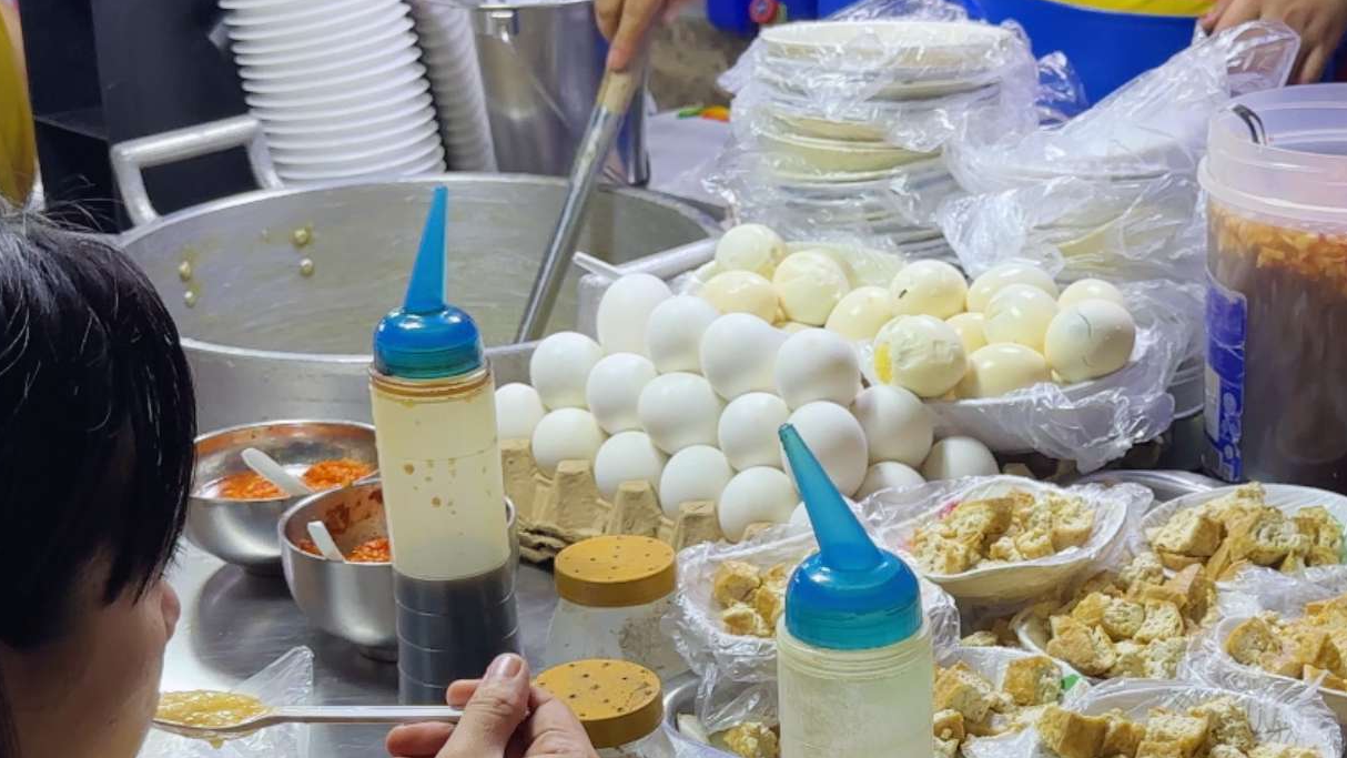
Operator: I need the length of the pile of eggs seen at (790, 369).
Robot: about 0.32 meters
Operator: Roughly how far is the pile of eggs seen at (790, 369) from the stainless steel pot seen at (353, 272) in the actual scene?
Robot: about 0.49 meters
